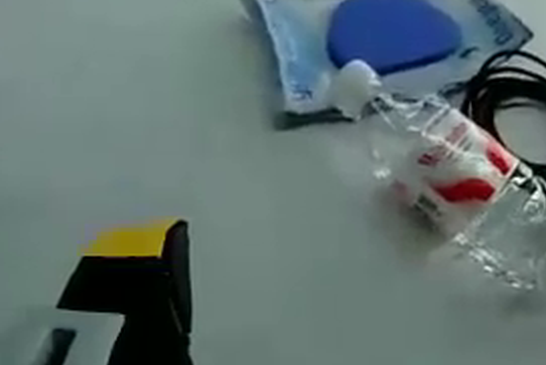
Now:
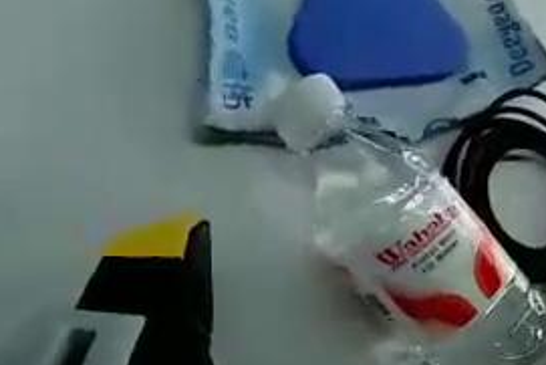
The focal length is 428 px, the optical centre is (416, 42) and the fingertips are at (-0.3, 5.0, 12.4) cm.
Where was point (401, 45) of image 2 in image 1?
[408, 38]
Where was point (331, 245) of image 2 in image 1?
[388, 176]
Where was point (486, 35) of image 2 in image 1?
[473, 20]
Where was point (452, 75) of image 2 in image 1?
[452, 53]
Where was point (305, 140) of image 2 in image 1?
[358, 109]
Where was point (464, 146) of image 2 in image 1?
[469, 105]
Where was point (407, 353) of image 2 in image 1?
[459, 249]
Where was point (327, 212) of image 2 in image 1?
[382, 156]
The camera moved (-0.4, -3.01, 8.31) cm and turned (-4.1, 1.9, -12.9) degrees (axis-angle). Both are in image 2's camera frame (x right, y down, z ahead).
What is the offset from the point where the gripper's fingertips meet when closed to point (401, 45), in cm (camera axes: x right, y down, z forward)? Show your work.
In image 1: (408, 38)
Lens distortion: small
Corrected for the turn = (408, 38) rotated by (4.1, -1.9, 12.9) degrees = (398, 4)
Disparity in y = 4 − 45 = -41 px
Pixels from centre = 4 − 42 = -38 px
Depth = (focal length × move down − pixels from centre × move ahead) / disparity = (428 × (-3.01) − (-38) × 8.31) / (-41) = (-1288.28 − (-315.78)) / (-41) = -972.5 / (-41) = 23.7 cm
Right of the camera = (x − centre x) × depth / focal length = (401 − 416) × 23.7 / 428 = -0.8 cm
Down from the camera = (y − centre y) × depth / focal length = (45 − 42) × 23.7 / 428 = 0.2 cm
From the fingertips = (right, down, depth) − fingertips = (-0.8, 0.2, 23.7) − (-0.3, 5.0, 12.4) = (-0.5, -4.8, 11.3) cm
Would the fingertips close on that exact spot? no
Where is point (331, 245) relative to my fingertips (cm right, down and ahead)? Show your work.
In image 1: (388, 176)
Lens distortion: too large to triangulate
Depth ≈ 16.0 cm
Right of the camera ≈ -3.5 cm
Down from the camera ≈ 8.3 cm
From the fingertips = (right, down, depth) − fingertips = (-3.5, 8.3, 16.0) − (-0.3, 5.0, 12.4) = (-3.2, 3.3, 3.6) cm
Would the fingertips close on that exact spot? no
